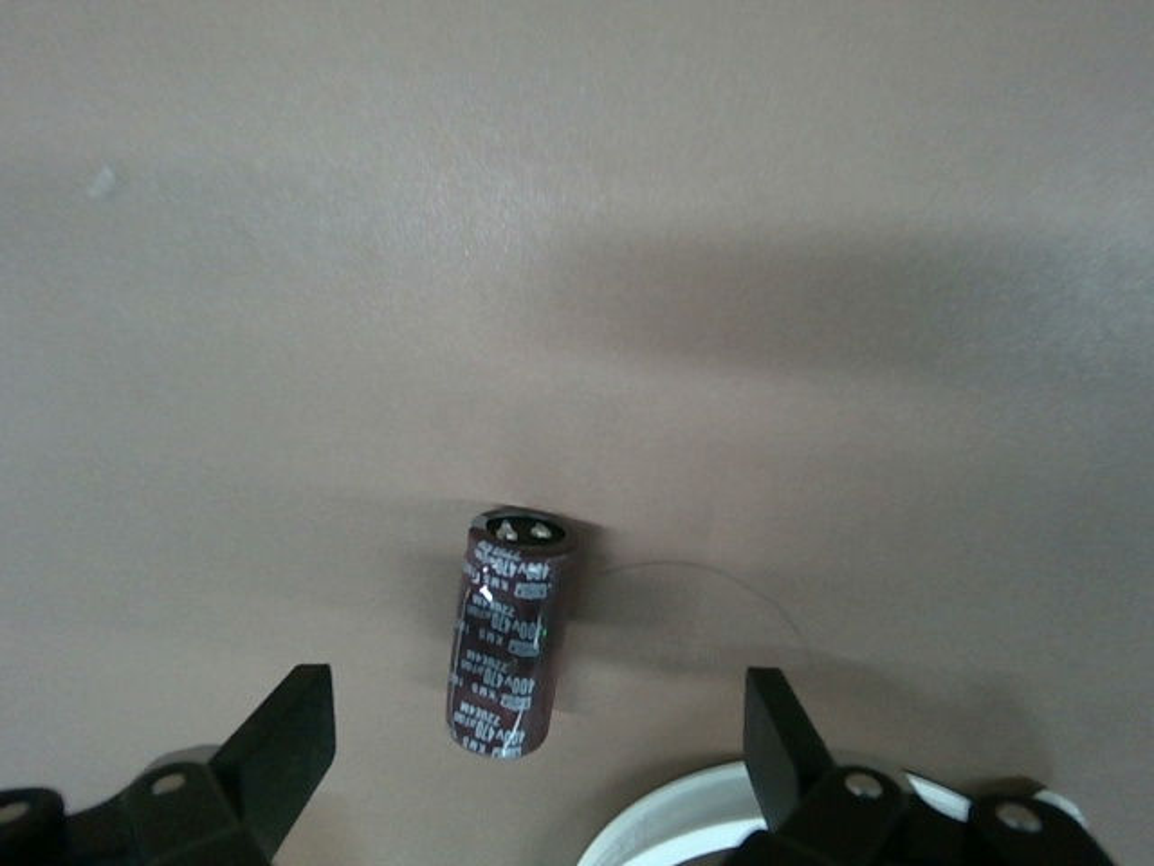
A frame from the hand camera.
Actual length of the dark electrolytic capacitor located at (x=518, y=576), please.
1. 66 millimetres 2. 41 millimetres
1
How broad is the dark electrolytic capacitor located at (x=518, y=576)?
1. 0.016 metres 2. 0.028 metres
2
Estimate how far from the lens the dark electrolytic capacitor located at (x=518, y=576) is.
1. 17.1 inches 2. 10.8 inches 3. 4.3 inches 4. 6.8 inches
4
